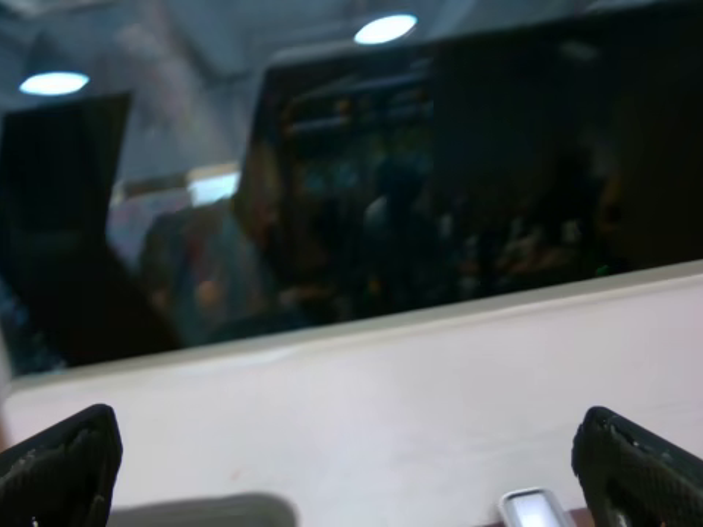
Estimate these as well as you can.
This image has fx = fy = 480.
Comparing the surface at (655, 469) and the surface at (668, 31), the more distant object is the surface at (668, 31).
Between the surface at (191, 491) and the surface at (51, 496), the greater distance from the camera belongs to the surface at (191, 491).
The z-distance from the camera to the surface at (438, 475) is 78.9cm.
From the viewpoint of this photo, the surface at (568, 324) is 76.6cm away.
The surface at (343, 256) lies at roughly 77.8cm from the camera.
